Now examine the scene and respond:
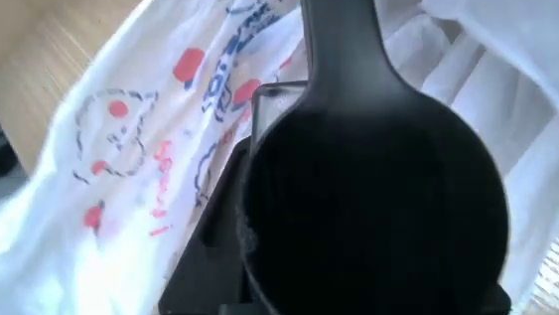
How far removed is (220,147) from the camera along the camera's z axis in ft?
0.709

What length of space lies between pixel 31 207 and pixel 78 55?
9.74 inches

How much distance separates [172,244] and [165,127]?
0.075 meters

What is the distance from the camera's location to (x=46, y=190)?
182mm

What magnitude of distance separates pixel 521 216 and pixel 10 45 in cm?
56.1

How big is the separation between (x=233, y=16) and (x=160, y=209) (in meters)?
0.132

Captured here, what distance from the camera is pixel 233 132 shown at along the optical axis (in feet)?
0.723

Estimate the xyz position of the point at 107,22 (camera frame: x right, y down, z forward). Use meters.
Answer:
(-0.192, -0.151, 0.365)

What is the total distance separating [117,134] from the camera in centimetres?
19.8

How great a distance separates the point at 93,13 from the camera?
1.247 feet

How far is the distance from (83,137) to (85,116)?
0.012 m

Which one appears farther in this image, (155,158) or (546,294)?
(155,158)

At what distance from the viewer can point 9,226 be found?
0.175 m

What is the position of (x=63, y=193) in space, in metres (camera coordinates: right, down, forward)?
(-0.126, 0.021, 0.189)

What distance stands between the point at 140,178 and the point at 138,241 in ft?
0.129

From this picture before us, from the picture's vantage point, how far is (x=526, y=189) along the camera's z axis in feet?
0.560

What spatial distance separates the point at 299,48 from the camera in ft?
0.755

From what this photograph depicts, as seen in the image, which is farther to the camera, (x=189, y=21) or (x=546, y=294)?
(x=189, y=21)

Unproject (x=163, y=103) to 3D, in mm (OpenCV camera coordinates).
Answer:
(-74, -34, 208)

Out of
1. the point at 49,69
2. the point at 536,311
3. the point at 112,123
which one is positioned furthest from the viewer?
the point at 49,69

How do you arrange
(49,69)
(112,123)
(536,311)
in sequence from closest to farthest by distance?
(536,311)
(112,123)
(49,69)

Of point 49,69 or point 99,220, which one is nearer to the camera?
point 99,220

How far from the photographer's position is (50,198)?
18.5 centimetres
